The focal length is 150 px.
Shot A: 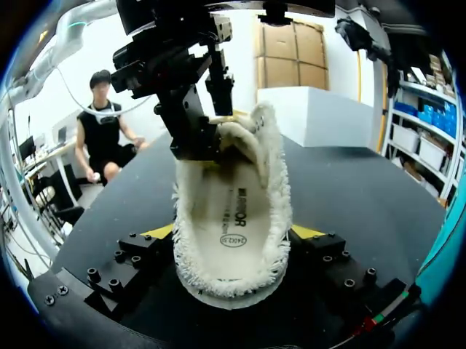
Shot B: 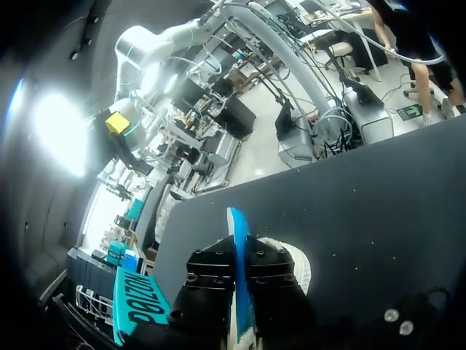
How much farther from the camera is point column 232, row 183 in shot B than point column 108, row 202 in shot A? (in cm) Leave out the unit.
162.2
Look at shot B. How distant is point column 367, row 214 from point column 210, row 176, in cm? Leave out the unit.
211.2
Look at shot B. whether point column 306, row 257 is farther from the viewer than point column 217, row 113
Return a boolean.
false
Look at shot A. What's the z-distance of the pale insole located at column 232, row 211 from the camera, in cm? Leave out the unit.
10.6
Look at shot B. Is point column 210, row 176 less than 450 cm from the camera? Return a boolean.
true
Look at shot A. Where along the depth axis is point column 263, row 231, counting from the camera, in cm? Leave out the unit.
9.3
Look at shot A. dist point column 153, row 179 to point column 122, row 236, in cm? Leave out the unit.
11.0
